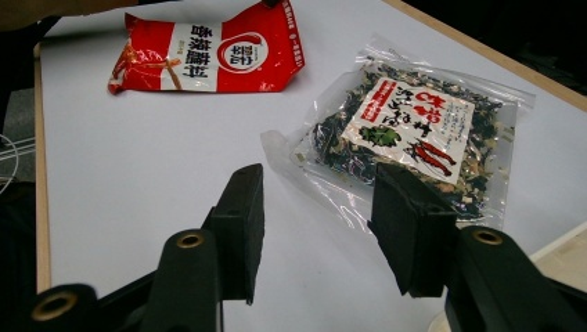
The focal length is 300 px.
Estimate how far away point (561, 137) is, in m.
0.297
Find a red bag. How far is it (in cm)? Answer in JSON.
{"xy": [237, 56], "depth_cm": 36.9}
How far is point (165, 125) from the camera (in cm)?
28.6
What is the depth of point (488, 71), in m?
0.373
